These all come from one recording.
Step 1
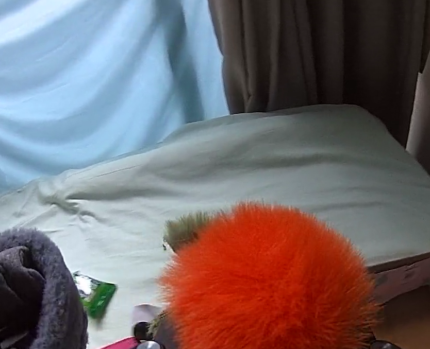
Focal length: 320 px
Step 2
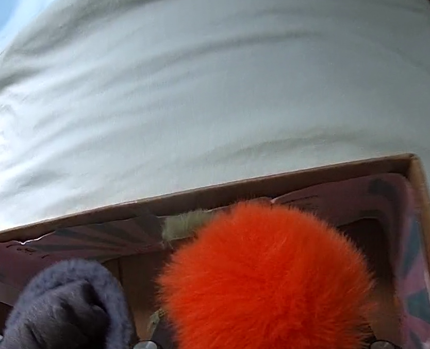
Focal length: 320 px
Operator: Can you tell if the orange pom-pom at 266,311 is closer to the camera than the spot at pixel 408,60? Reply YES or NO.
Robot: YES
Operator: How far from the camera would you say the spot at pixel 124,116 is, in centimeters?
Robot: It's roughly 32.2 cm from the lens.
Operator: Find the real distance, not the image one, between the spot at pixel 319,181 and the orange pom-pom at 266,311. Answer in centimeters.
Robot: Roughly 7.9 cm.
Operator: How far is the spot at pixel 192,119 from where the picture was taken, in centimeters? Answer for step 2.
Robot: 28.8 cm from the camera.
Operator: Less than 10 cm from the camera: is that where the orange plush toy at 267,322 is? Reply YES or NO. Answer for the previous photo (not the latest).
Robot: YES
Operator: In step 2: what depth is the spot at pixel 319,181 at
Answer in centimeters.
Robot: Estimated at 13.5 cm.
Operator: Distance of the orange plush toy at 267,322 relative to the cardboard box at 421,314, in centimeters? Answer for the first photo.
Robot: My estimate is 42.8 cm.
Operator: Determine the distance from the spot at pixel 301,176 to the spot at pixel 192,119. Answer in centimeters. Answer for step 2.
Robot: About 17.4 cm apart.
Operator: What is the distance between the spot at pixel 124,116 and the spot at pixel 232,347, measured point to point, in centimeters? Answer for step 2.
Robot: Straight line: 29.1 cm.
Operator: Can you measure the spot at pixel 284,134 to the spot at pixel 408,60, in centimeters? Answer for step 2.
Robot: Approximately 13.5 cm.
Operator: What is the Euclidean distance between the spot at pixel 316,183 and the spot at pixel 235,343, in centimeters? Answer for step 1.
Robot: Approximately 56.2 cm.
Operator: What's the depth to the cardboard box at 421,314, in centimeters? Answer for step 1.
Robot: About 34.8 cm from the camera.
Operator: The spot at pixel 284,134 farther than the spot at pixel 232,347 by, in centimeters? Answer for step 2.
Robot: Depth difference is 18.1 cm.
